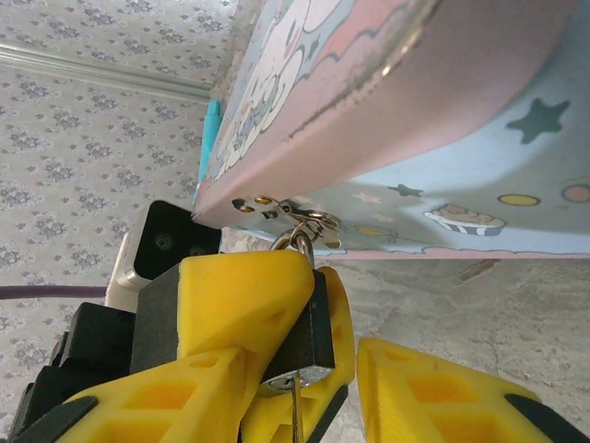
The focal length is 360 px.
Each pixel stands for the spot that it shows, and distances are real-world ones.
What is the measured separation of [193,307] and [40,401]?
0.06 meters

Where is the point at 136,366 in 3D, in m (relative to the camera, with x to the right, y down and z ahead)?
(-0.047, 0.043, 0.105)

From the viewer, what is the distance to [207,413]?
6.4 cm

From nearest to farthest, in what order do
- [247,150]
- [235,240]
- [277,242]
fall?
[247,150] → [277,242] → [235,240]

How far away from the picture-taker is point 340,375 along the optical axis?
4.47 inches

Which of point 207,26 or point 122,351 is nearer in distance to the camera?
point 122,351

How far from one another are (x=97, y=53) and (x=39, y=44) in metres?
0.11

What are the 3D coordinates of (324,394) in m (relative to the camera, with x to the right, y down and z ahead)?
(0.009, 0.055, 0.113)

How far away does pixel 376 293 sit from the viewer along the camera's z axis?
0.681 ft

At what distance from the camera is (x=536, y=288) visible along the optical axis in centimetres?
12.4

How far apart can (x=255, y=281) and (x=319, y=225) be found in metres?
0.03

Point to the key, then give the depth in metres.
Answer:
(295, 415), 0.097 metres

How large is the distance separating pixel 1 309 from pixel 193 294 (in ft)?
2.37

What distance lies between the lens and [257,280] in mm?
97

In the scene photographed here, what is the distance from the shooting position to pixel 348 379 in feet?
0.38

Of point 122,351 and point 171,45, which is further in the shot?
point 171,45

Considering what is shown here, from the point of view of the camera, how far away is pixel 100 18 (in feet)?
2.21

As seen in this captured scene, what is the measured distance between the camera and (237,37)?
605 millimetres
